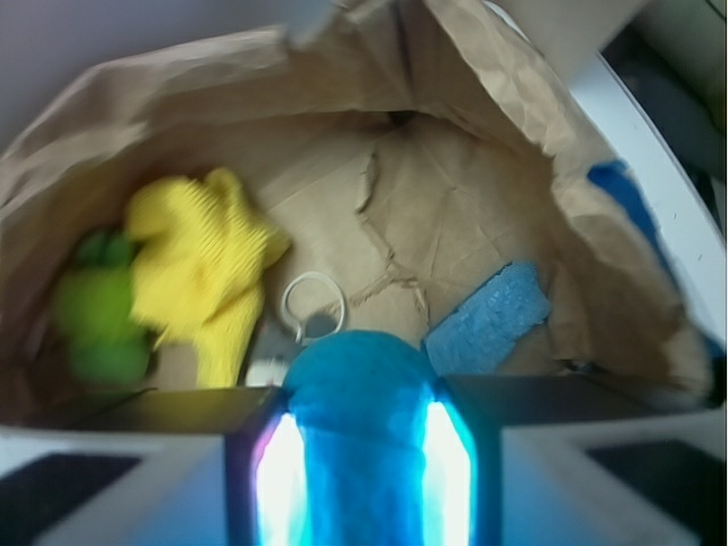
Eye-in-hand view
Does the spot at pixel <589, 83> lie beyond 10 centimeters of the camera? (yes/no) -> yes
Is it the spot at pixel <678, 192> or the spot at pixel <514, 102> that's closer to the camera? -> the spot at pixel <514, 102>
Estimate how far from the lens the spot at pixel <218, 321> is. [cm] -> 15.9 centimeters
